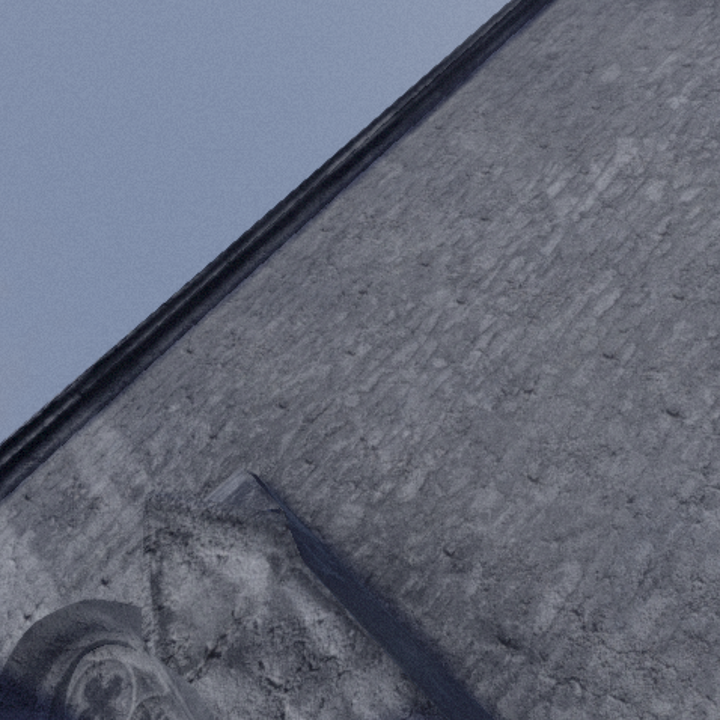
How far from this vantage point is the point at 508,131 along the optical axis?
4.61 m

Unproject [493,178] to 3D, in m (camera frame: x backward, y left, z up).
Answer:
(-4.31, -1.19, 1.59)

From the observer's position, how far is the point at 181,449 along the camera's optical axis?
3.65 meters

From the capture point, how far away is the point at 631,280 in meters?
3.29

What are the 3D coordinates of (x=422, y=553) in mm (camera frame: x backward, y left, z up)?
(-2690, -366, -1123)

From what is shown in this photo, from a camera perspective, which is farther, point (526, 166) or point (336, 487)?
point (526, 166)

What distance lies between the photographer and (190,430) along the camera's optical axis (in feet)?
12.2

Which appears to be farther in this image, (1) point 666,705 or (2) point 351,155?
(2) point 351,155

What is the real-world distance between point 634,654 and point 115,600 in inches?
120

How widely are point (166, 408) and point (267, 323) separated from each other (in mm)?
1048

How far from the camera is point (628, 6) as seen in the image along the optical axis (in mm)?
5186

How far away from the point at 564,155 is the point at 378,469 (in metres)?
3.18

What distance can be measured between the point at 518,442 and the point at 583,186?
2356 mm

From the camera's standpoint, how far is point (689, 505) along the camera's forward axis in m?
2.40

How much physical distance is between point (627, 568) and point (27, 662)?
147 inches

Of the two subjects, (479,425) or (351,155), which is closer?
(479,425)

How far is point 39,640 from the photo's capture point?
321cm

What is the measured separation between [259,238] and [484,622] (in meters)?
3.60

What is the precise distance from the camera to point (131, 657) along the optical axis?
10.3ft

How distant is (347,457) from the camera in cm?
319

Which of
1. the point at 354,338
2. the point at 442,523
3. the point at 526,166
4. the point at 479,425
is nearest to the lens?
the point at 442,523

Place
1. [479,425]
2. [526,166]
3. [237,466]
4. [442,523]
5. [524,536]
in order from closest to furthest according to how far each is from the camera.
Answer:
[524,536] → [442,523] → [479,425] → [237,466] → [526,166]

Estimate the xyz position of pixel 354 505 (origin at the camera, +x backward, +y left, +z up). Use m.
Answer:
(-2.98, 0.03, -0.92)
